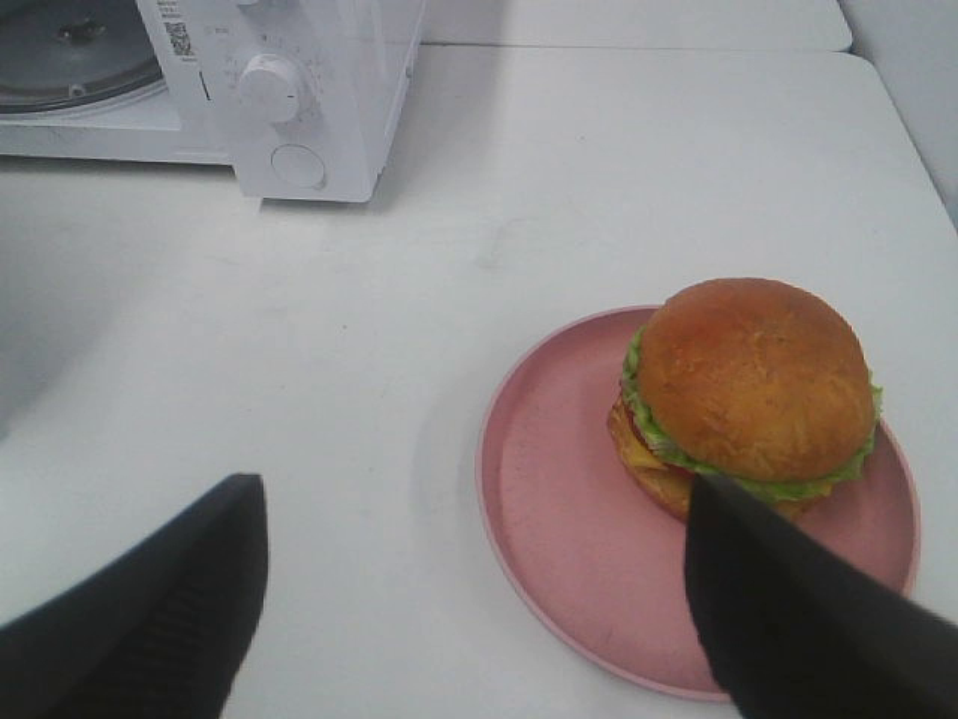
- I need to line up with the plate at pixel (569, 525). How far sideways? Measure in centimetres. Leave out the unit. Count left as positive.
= -5.0
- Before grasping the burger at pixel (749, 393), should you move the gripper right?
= Yes.
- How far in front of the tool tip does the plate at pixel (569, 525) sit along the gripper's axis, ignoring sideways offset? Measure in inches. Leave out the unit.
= 8.4
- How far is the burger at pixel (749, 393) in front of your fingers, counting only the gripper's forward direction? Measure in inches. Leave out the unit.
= 6.9
